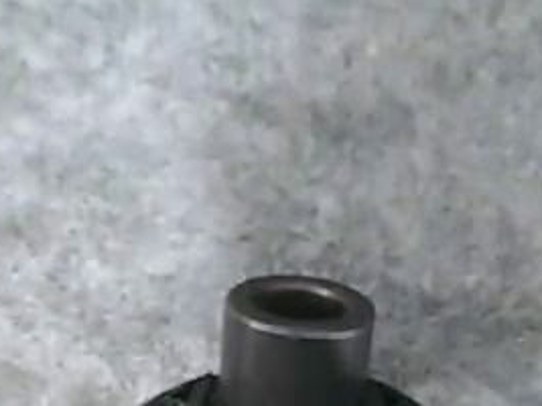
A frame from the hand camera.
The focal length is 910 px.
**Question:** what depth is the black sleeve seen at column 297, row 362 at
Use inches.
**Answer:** 4.1

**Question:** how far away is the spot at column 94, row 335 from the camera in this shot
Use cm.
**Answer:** 13.3

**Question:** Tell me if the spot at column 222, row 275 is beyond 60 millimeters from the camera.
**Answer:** yes

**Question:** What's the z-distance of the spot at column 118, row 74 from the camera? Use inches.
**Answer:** 4.7

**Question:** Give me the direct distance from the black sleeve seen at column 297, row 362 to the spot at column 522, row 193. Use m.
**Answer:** 0.039

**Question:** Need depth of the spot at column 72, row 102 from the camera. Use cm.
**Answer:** 12.1

